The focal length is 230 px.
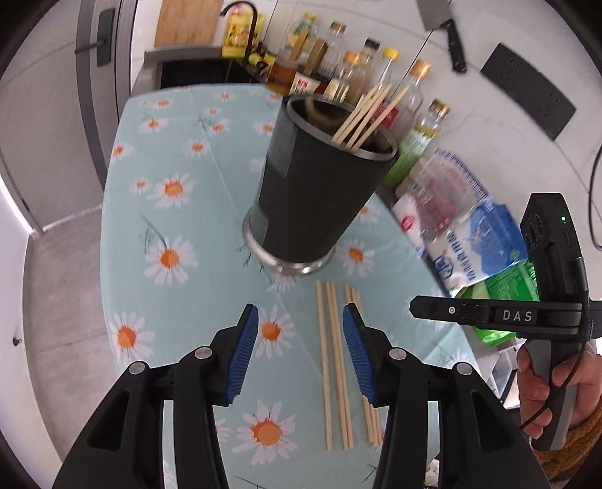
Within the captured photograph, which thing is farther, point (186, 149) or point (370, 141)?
point (186, 149)

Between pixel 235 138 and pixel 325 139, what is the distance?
0.29 metres

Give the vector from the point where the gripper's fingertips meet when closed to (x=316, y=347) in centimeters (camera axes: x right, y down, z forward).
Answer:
(1.4, 6.5, 9.8)

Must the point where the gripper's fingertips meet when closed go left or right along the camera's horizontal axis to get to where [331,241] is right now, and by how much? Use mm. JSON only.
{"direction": "right", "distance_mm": 31}

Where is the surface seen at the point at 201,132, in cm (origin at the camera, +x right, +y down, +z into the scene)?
(-18.2, -21.5, 35.2)

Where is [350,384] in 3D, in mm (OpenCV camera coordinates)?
(51, 142, 216)

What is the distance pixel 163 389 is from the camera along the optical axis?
6.1 centimetres

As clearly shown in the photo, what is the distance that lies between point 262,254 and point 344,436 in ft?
0.72

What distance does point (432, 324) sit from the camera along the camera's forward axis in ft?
0.96

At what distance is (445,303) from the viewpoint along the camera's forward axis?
0.16 m

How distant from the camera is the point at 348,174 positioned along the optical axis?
15.6 cm

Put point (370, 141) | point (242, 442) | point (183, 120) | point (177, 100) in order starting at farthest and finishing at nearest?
point (177, 100), point (183, 120), point (370, 141), point (242, 442)

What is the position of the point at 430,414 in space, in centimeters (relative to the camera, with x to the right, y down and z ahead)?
(16.9, 21.5, 21.5)

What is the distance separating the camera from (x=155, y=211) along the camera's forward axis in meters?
0.25

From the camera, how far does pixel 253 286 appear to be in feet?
0.79

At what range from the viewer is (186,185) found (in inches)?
11.09

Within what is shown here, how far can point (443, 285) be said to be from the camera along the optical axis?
13.44 inches

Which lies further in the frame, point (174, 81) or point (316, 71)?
point (174, 81)

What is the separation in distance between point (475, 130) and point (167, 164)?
1.689ft

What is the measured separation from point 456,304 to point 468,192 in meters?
0.20

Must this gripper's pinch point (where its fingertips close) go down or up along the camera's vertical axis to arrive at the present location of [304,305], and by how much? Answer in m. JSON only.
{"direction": "down", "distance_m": 0.024}

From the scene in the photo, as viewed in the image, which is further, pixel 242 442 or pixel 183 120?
pixel 183 120

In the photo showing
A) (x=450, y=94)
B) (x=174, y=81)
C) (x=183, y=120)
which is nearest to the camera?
(x=450, y=94)

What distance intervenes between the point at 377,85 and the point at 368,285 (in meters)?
0.39

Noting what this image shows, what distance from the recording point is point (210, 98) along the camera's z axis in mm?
432

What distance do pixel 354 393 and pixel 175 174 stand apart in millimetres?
361

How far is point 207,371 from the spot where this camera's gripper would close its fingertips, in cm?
7.1
